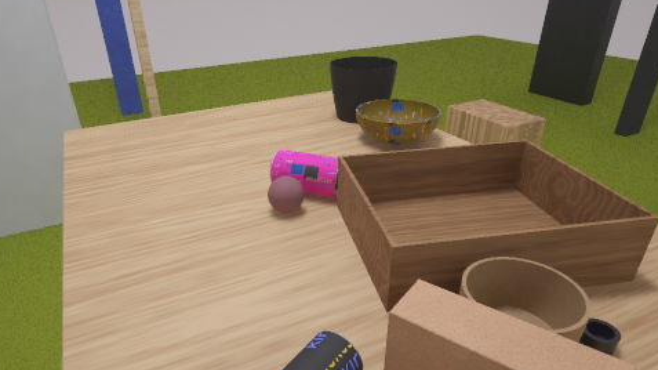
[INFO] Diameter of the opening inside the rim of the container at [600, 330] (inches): 0.9 in
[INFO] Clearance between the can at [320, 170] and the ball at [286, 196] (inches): 0.6 in
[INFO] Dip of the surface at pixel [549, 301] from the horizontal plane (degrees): 84°
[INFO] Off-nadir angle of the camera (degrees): 64°
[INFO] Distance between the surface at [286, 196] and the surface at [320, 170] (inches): 3.1 in
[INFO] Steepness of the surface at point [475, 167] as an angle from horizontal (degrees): 90°
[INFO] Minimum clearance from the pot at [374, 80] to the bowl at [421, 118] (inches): 0.6 in
